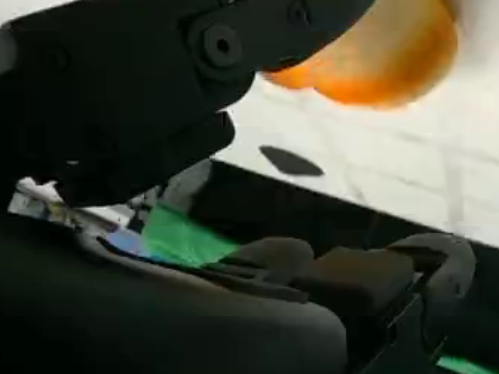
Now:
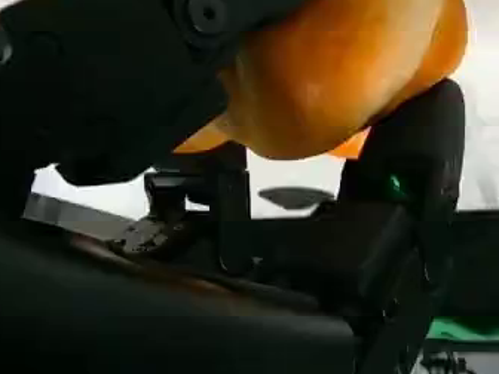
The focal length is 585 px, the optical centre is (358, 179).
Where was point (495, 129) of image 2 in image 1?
[471, 162]
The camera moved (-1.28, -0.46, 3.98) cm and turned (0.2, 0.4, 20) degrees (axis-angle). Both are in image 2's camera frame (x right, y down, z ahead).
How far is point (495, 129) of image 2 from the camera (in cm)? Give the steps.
Same point in image 1: (471, 162)
Lens distortion: small
Corrected for the turn = (471, 162) rotated by (-0.2, -0.4, -20) degrees = (455, 127)
Shift in x = 455 − 495 = -40 px
Pixels from centre = 455 − 358 = 97 px
Depth = (focal length × move right − pixels from centre × move ahead) / shift = (585 × (-1.28) − 97 × 3.98) / (-40) = (-748.8 − 386.06) / (-40) = -1134.86 / (-40) = 28.4 cm
